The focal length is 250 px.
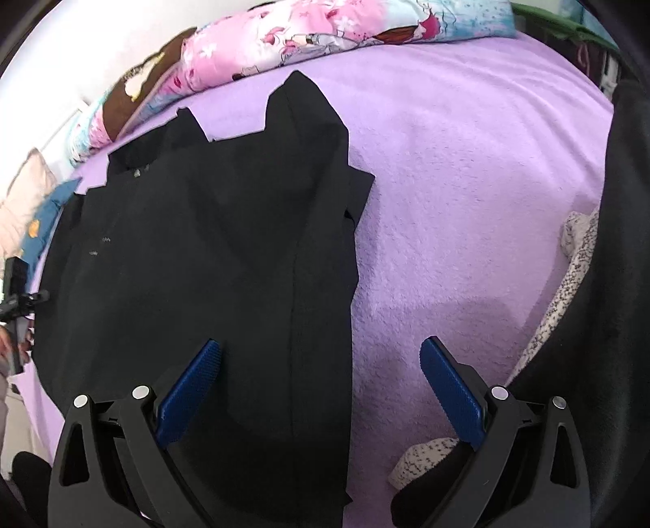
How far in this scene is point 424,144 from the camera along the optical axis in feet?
0.696

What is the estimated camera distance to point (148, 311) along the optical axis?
0.151 metres

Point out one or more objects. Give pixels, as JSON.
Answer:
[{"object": "speckled white cloth", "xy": [575, 273]}]

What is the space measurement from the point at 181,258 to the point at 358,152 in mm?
189

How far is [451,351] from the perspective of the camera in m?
0.128

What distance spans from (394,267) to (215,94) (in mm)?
626

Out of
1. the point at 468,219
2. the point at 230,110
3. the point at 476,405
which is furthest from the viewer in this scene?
the point at 230,110

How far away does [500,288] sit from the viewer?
0.134 metres

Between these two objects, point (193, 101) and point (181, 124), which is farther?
point (193, 101)

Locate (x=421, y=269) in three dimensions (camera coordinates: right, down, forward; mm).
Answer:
(66, -1, 157)

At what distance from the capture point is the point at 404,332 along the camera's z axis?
14.2cm

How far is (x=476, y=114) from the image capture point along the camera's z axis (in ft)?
0.659

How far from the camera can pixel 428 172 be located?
19.6 cm

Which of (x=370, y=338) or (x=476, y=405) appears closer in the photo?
(x=476, y=405)

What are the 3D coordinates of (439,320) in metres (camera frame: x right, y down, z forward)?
(0.072, 0.030, 0.139)

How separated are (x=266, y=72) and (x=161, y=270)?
0.555 m

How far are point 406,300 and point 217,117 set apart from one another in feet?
1.487

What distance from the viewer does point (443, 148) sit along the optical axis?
0.203m
